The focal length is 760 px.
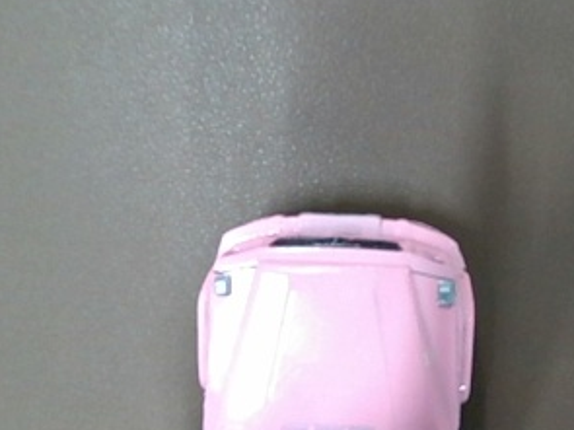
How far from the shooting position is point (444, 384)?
127 mm

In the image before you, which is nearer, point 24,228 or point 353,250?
point 353,250

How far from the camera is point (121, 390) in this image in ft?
0.558

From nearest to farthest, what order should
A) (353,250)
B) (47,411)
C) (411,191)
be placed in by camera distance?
(353,250)
(411,191)
(47,411)

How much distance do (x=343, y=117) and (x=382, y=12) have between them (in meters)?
0.021

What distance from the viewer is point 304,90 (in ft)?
0.499

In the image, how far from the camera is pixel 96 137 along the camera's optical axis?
16.2 cm

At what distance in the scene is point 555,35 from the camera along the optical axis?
0.142m

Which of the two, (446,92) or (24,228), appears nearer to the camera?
(446,92)

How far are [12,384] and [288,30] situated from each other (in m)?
0.099

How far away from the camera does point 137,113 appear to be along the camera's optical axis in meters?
0.159

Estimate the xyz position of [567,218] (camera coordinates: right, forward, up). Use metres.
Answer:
(0.056, 0.146, -0.001)

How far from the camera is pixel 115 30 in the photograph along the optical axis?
0.516 feet

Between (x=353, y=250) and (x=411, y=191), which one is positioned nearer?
(x=353, y=250)

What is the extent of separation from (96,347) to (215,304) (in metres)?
0.048

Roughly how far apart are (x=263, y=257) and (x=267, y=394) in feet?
0.077

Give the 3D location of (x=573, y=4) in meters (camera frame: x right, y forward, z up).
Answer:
(0.054, 0.140, 0.040)

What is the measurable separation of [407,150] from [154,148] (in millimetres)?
52

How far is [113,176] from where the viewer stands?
0.162m

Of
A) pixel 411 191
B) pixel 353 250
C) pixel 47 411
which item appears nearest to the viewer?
pixel 353 250

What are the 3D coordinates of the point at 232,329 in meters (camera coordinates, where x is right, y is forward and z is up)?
(-0.009, 0.132, -0.020)

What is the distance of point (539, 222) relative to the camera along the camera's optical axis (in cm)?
14.7

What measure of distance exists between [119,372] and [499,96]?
0.329 feet
